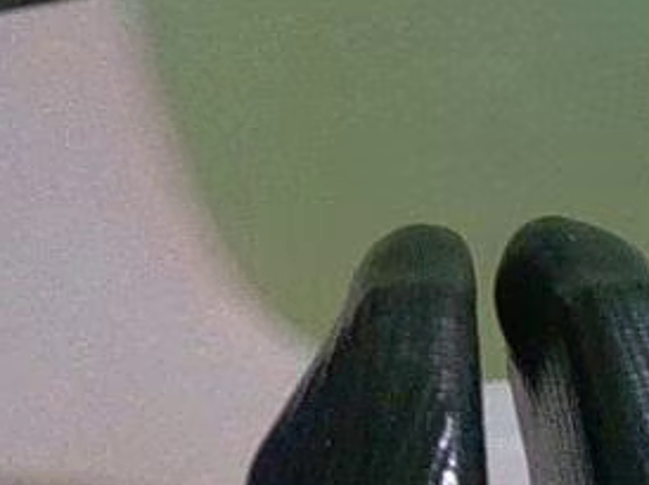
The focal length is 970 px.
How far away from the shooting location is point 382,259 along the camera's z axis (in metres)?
0.091

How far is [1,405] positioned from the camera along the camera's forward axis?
298 millimetres

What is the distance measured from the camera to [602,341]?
0.227 feet

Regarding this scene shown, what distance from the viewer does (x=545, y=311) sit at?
0.256ft

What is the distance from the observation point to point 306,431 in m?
0.069

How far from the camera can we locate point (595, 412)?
0.066 meters

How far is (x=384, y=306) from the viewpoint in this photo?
0.254 feet

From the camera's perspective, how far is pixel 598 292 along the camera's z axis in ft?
0.241
